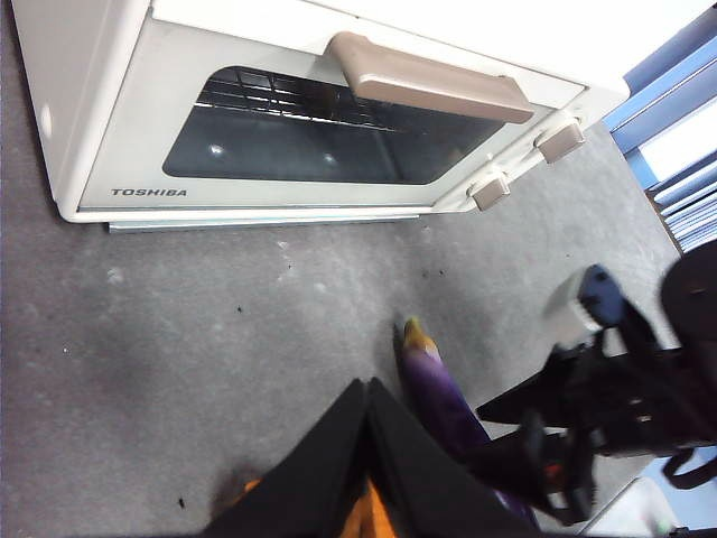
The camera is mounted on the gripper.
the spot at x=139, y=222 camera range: 31.0 centimetres
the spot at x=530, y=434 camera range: 30.2 centimetres
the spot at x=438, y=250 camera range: 50.7 centimetres
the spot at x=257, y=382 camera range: 33.3 centimetres
